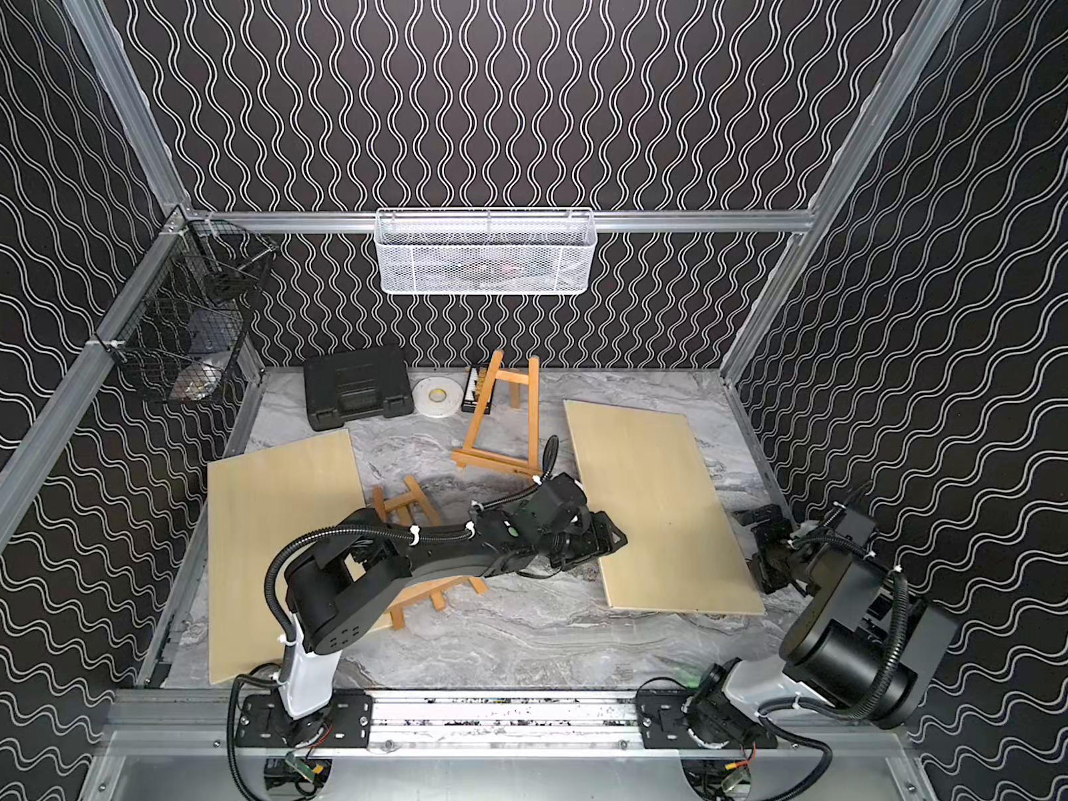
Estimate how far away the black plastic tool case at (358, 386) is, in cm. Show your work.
Real size: about 23.1 cm
Opposite edges: (307, 395), (408, 377)
Size in the image = sqrt((408 - 307)^2 + (395 - 377)^2) = 103 px
Focal length: about 500 px
Distance = focal length * real size / size in the image = 500 * 23.1 / 103 = 112.1 cm
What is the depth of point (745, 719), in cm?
64.4
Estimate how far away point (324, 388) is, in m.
1.132
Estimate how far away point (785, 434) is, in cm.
104.7
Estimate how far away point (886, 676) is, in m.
0.398
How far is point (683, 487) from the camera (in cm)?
103.0
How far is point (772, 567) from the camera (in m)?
0.796
